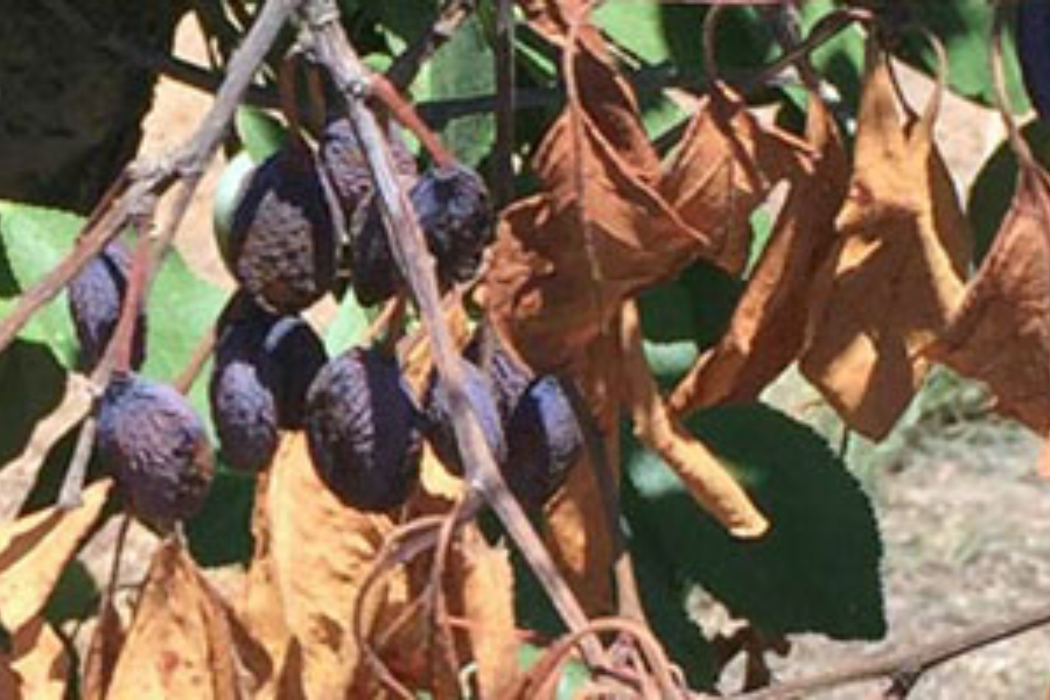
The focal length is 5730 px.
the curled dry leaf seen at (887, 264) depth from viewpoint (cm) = 84.6
